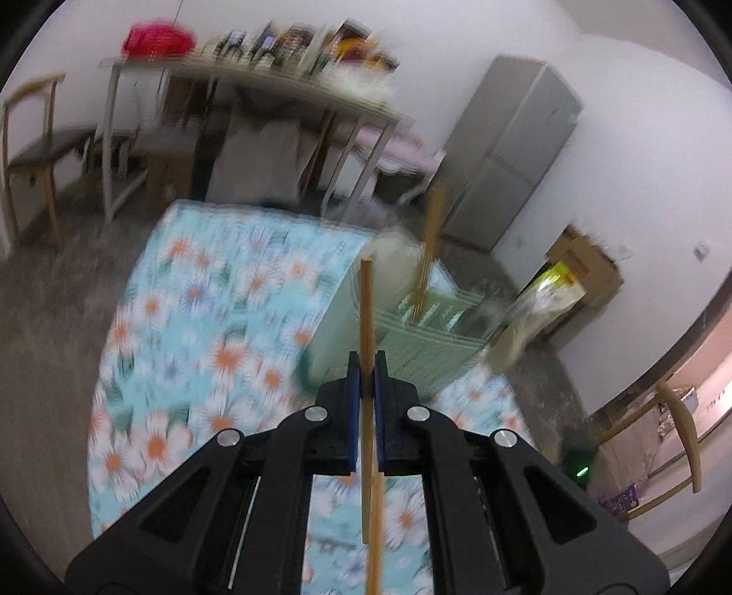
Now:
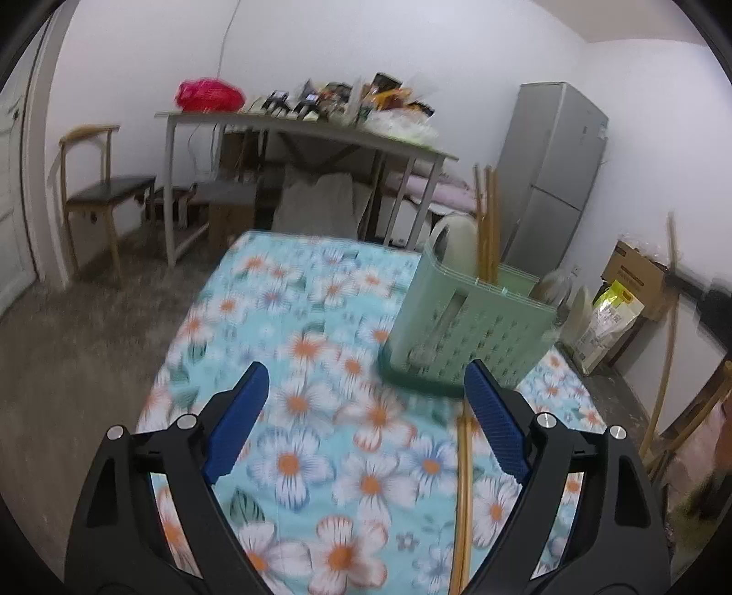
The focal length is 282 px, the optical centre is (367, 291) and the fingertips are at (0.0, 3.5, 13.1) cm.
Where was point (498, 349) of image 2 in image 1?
[422, 369]
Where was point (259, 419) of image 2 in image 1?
[187, 445]
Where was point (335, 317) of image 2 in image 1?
[257, 318]
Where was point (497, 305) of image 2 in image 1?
[420, 342]
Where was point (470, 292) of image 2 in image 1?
[391, 330]
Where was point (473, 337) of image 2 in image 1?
[396, 360]
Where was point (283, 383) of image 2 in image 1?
[207, 401]
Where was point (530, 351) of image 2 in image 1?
[454, 371]
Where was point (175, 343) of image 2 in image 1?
[105, 353]
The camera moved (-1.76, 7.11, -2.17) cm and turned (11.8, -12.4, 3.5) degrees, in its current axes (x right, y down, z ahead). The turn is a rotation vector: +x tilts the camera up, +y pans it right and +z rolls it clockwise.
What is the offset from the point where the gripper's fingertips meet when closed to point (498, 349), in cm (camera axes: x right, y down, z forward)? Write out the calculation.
In image 1: (422, 369)
Lens distortion: small
Without the rotation = (422, 369) rotated by (-11.8, 12.4, -3.5) degrees = (505, 439)
Disparity in y = 439 - 349 = 90 px
Pixels from centre = 439 - 291 = 148 px
Depth = (focal length * move down - pixels from centre * move ahead) / disparity = (282 * 7.11 - 148 * (-2.17)) / 90 = (2005.02 - (-321.16)) / 90 = 2326.18 / 90 = 25.8 cm
Right of the camera ~ 13.2 cm
Down from the camera ~ 5.9 cm
Offset = (right, down, depth) - fingertips = (13.2, 5.9, 25.8) - (0.0, 3.5, 13.1) = (13.2, 2.4, 12.7) cm
Would closing now pinch that exact spot? no
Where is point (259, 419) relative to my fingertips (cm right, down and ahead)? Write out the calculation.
In image 1: (187, 445)
Lens distortion: too large to triangulate
Estimated depth ~ 19.9 cm
Right of the camera ~ -8.8 cm
Down from the camera ~ 10.4 cm
Offset = (right, down, depth) - fingertips = (-8.8, 10.4, 19.9) - (0.0, 3.5, 13.1) = (-8.8, 6.9, 6.8) cm
Would closing now pinch that exact spot? no
